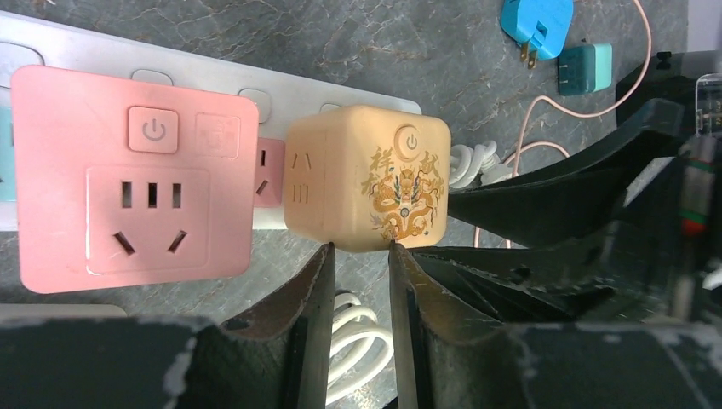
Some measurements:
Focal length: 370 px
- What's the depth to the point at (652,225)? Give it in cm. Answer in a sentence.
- The range from the camera to the point at (652,225) is 11.9 centimetres.
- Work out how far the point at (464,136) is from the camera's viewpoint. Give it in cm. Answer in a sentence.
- The range from the camera to the point at (464,136) is 28.7 centimetres.
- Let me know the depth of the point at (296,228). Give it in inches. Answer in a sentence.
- From the viewpoint of this photo, the point at (296,228) is 6.4 inches away.
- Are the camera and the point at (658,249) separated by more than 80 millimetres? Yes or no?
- Yes
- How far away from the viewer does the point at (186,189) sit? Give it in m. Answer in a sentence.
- The camera is separated from the point at (186,189) by 0.110 metres.
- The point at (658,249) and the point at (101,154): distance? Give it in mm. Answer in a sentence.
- Measured point to point, the point at (658,249) and the point at (101,154) are 162 millimetres apart.
